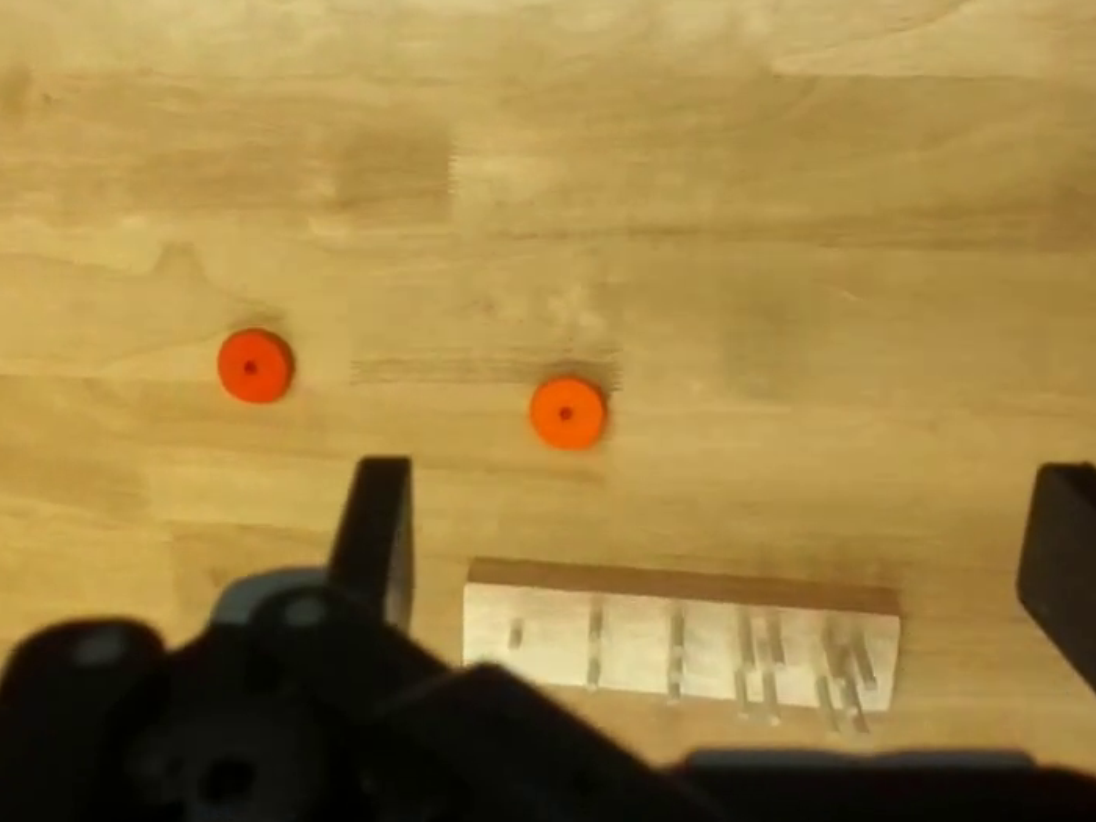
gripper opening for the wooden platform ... 67 mm
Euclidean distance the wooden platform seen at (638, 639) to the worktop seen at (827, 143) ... 259 mm
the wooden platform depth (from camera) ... 580 mm
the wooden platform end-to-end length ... 216 mm
